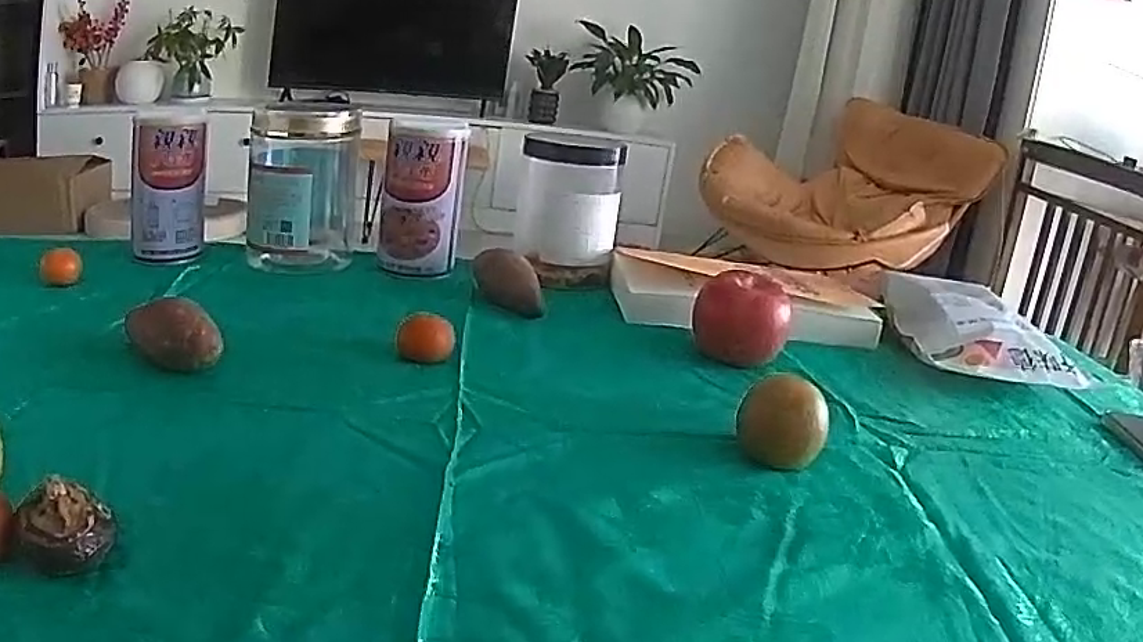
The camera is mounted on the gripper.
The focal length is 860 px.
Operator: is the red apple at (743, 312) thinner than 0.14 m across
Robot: yes
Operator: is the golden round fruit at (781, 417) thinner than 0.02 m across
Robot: no
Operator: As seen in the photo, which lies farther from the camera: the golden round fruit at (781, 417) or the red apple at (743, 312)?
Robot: It would be the red apple.
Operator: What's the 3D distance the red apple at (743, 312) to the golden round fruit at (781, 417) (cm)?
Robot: Around 13.6 cm.
